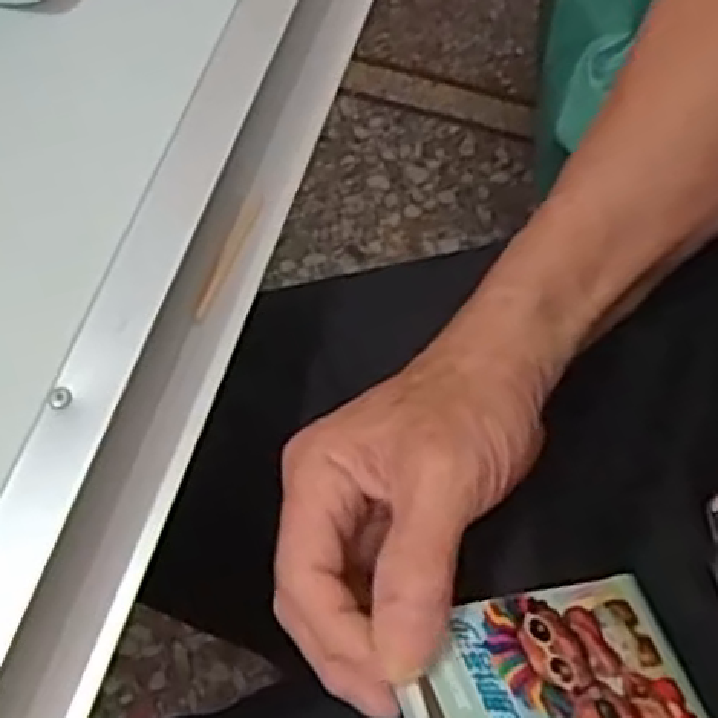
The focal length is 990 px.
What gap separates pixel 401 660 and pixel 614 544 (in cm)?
11.7

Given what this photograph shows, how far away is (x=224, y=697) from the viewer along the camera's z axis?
950 millimetres

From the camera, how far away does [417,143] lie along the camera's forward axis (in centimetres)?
129.6

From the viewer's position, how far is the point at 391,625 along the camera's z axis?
1.039ft

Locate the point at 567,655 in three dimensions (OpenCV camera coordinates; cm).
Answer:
(6.7, 9.8, 35.6)

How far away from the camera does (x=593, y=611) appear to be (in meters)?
0.373

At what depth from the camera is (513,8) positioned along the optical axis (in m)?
1.450

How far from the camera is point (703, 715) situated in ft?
1.190

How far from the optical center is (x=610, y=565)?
1.293 feet

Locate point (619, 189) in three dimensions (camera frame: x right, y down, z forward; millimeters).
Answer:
(94, -64, 381)

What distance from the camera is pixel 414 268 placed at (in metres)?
0.532

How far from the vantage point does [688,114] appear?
385 mm

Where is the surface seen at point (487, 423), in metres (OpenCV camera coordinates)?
(0.041, 0.020, 0.342)
